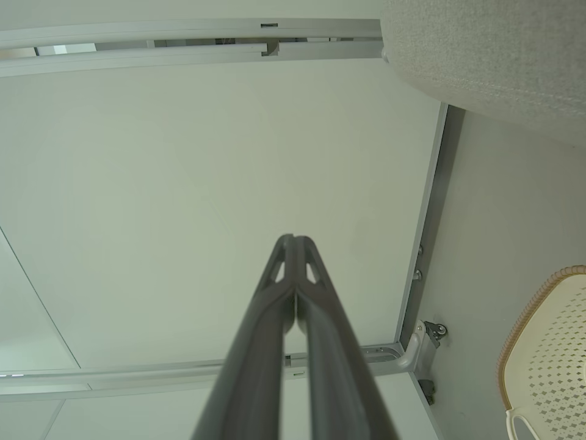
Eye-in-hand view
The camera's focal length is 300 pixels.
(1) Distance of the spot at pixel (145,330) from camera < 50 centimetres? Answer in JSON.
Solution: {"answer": false}
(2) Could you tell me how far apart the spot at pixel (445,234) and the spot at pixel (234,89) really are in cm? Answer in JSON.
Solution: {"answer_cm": 70.5}
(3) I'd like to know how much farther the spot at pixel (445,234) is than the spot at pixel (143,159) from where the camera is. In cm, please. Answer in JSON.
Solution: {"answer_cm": 15.6}
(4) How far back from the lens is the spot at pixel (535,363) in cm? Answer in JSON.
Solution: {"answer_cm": 46.1}
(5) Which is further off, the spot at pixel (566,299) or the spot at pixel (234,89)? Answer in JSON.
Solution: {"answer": "spot at pixel (234,89)"}
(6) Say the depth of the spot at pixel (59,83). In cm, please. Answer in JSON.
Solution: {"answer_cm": 63.2}
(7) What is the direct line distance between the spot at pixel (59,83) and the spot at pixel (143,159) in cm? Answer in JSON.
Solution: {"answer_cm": 23.3}
